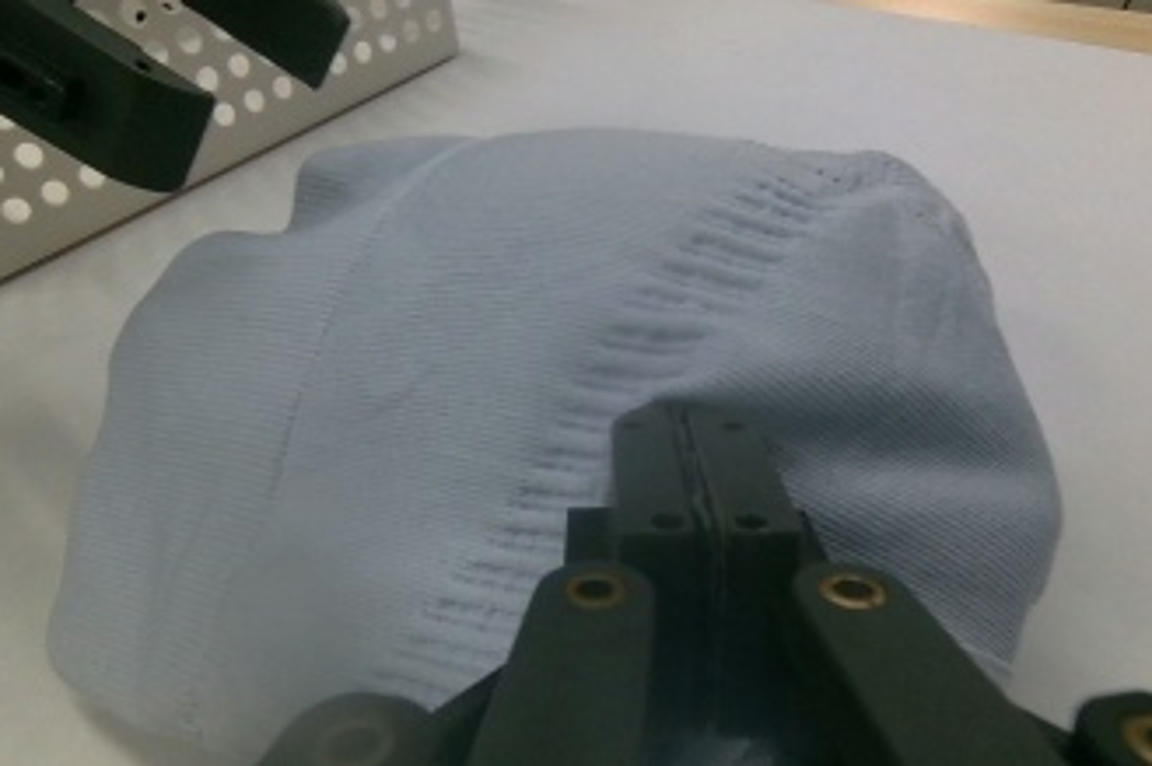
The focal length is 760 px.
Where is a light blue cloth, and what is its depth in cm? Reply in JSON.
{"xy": [383, 362], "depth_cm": 13.3}
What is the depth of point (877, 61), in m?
0.336
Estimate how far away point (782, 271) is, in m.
0.124
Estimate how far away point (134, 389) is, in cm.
16.1
